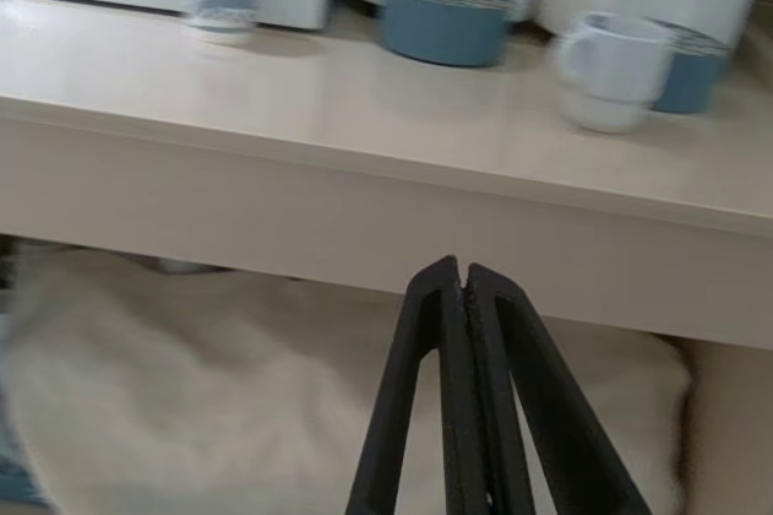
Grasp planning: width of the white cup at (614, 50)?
roughly 8.1cm

